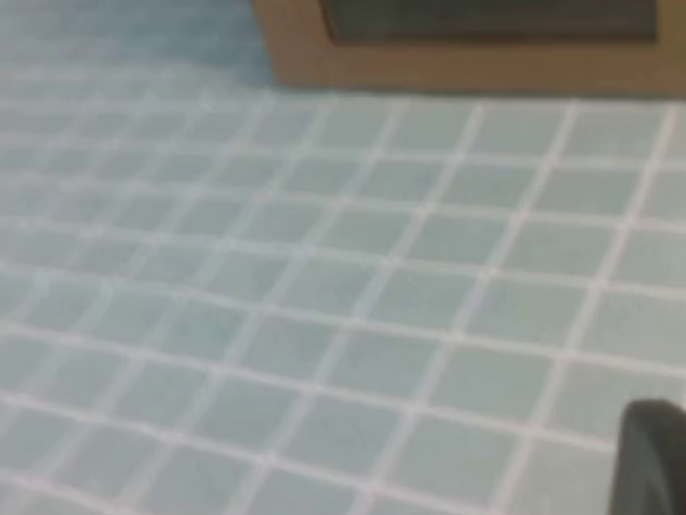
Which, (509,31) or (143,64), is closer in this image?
(509,31)

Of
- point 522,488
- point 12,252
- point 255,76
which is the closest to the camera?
point 522,488

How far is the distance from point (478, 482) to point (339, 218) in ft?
0.564

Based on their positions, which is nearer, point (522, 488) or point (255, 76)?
point (522, 488)

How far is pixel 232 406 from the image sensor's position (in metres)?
0.409

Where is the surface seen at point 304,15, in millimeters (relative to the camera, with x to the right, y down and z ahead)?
(-20, -128, 539)

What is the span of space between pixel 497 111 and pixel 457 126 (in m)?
0.021

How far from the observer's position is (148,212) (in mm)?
534

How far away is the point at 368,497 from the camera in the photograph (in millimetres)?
357

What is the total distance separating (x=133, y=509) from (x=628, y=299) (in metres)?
0.205

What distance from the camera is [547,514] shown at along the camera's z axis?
13.06 inches

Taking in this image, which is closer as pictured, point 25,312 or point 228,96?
point 25,312

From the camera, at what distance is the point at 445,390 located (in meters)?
0.384

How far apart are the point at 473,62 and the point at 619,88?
72 mm

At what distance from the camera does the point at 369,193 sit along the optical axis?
49.1cm

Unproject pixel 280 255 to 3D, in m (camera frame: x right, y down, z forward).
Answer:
(-0.029, -0.001, 0.475)

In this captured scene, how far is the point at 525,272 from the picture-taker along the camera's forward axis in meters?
0.421

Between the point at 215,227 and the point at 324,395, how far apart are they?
0.455 ft

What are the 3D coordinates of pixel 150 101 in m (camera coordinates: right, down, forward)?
(-0.119, -0.097, 0.626)

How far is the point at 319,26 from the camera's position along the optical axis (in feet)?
1.769

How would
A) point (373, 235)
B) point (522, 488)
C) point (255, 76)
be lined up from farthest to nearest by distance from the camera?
point (255, 76), point (373, 235), point (522, 488)

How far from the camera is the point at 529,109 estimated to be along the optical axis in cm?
50.6

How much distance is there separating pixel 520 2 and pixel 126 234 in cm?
22.6
